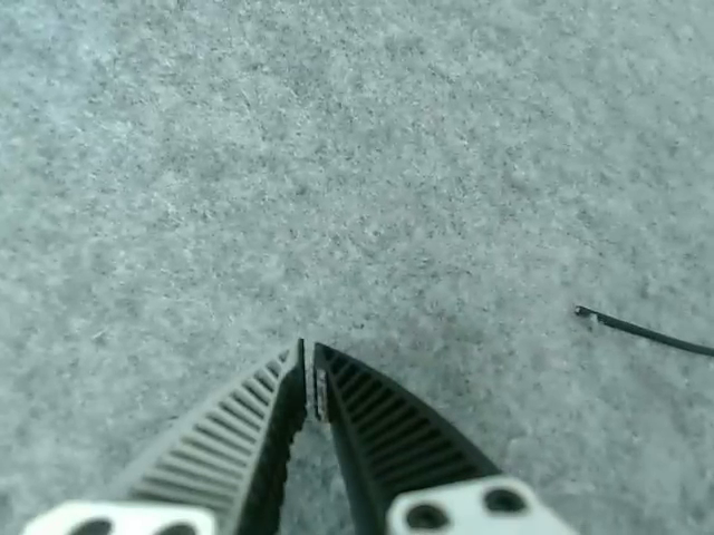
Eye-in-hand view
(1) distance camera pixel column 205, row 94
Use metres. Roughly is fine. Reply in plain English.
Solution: From the lens, pixel column 205, row 94 is about 0.17 meters away.
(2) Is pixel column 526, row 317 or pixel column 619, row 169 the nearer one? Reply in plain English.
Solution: From the camera's viewpoint, the closer of pixel column 526, row 317 and pixel column 619, row 169 is pixel column 526, row 317.
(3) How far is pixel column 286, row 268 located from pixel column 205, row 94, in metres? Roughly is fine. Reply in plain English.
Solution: The distance from pixel column 286, row 268 to pixel column 205, row 94 is 0.07 meters.
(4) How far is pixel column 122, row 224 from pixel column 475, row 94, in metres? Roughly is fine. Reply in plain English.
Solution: Pixel column 122, row 224 and pixel column 475, row 94 are 0.14 meters apart.
